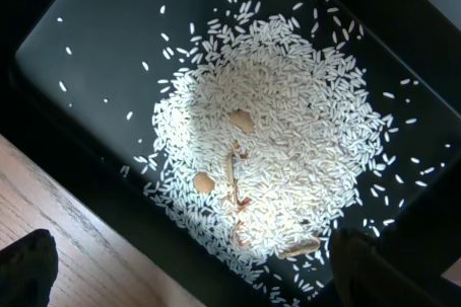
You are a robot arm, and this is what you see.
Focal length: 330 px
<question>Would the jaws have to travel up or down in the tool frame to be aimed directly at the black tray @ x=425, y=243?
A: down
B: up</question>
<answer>A</answer>
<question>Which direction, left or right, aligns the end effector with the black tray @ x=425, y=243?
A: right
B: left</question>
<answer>A</answer>
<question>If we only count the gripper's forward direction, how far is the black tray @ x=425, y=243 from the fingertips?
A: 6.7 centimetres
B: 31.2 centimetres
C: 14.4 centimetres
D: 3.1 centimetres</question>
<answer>A</answer>
